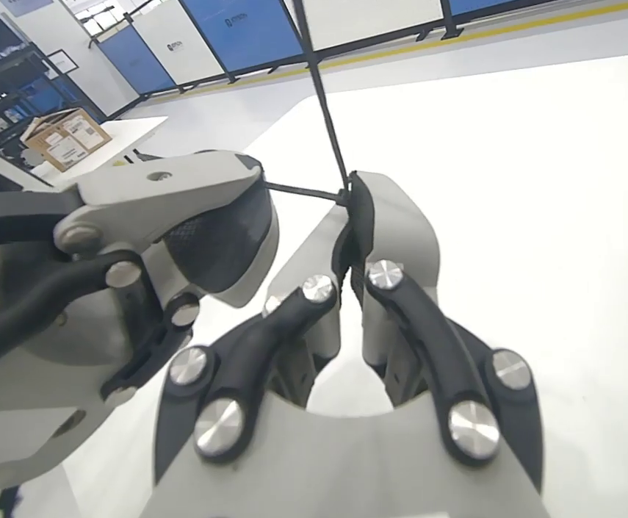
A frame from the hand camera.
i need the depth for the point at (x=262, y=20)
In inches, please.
I'd estimate 101.1 inches.
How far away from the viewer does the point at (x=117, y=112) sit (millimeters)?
About 4443 millimeters.
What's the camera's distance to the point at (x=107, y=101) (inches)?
I'd say 169.9 inches.
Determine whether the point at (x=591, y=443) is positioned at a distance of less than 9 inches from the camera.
Yes.
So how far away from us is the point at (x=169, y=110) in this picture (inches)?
I'd estimate 141.3 inches.
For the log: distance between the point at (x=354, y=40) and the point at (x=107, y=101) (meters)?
They're about 3.598 meters apart.
